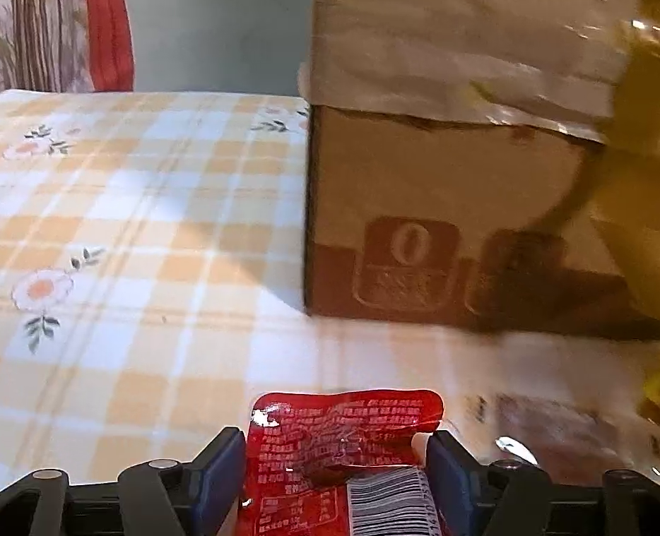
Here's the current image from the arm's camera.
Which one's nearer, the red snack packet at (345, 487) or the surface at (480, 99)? red snack packet at (345, 487)
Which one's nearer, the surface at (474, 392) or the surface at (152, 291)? surface at (474, 392)
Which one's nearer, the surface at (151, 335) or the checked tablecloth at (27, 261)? surface at (151, 335)
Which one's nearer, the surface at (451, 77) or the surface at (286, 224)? surface at (451, 77)
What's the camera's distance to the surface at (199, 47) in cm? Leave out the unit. 109.6
